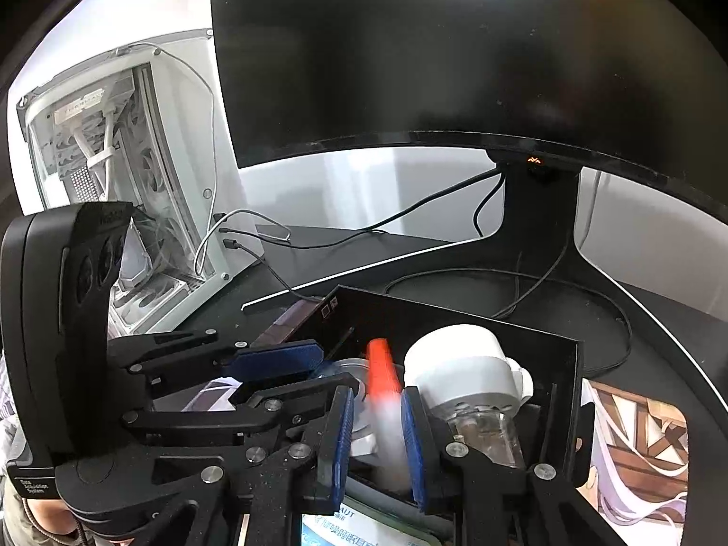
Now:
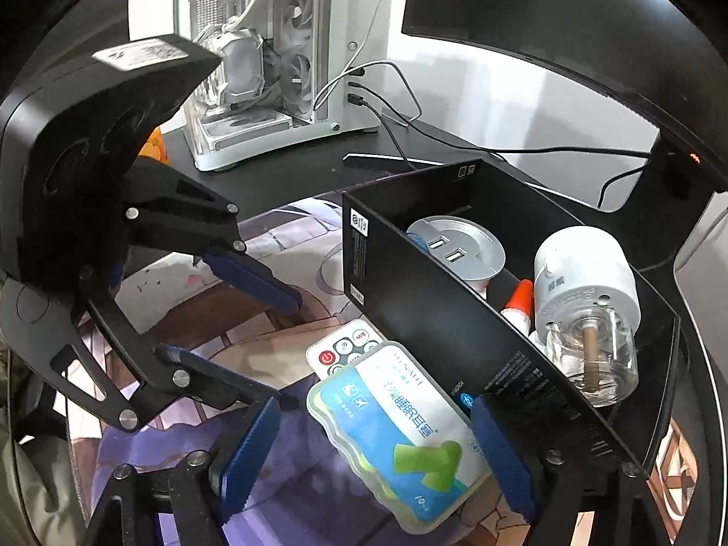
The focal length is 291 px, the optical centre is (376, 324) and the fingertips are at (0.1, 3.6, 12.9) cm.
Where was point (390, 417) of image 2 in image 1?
out of view
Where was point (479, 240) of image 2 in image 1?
[360, 374]
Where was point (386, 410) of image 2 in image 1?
[334, 543]
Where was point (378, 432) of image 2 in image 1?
out of view
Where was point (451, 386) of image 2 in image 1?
[375, 507]
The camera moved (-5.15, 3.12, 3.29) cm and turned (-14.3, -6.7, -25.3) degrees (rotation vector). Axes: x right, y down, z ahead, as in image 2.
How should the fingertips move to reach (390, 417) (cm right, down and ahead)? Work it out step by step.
Match in image 1: out of view, so can't triangulate
Depth by eye ≈ 11.4 cm
Right of the camera ≈ 0.6 cm
Down from the camera ≈ 3.8 cm
From the fingertips = (right, down, depth) - fingertips = (0.6, 3.8, 11.4) - (0.1, 3.6, 12.9) = (0.5, 0.2, -1.5) cm
Between the fingers? yes
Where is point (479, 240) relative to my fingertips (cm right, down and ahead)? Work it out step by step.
Match in image 1: (360, 374)
Lens distortion: too large to triangulate
Depth by eye ≈ 15.5 cm
Right of the camera ≈ 6.0 cm
Down from the camera ≈ -4.8 cm
From the fingertips = (right, down, depth) - fingertips = (6.0, -4.8, 15.5) - (0.1, 3.6, 12.9) = (5.9, -8.4, 2.6) cm
Between the fingers? no
